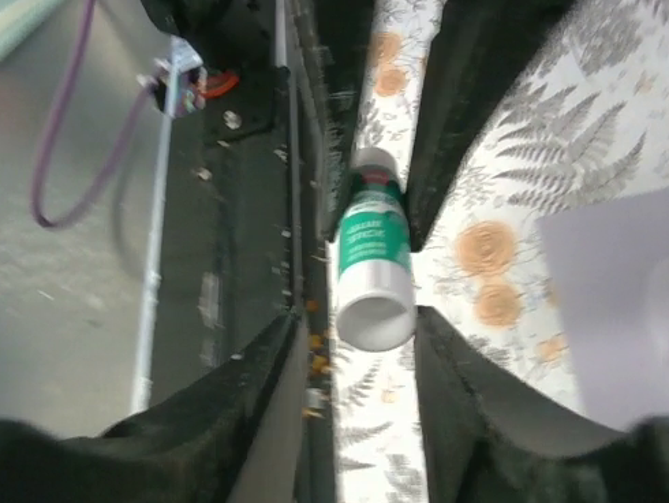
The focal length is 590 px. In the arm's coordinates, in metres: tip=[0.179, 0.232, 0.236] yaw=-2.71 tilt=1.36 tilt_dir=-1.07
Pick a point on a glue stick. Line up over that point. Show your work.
Glue stick: pixel (374, 280)
Going straight down, the gripper lands at: (358, 319)
Offset right in the picture ≈ 0.010 m
Offset up in the picture ≈ 0.003 m
Picture right, in the arm's axes = (cos(yaw), sin(yaw)) = (cos(-2.71), sin(-2.71)) = (-0.908, -0.418)
Picture up, in the arm's axes = (-sin(yaw), cos(yaw)) = (0.418, -0.908)
Move = offset right * picture right + offset up * picture up = 0.010 * (-0.908, -0.418) + 0.003 * (0.418, -0.908) = (-0.008, -0.007) m
Target = tip + move = (0.179, 0.232) + (-0.008, -0.007) = (0.171, 0.225) m
Length of the move = sqrt((-0.008)^2 + (-0.007)^2) = 0.011 m
Already lined up (within 0.02 m)? 0.011 < 0.02, so yes
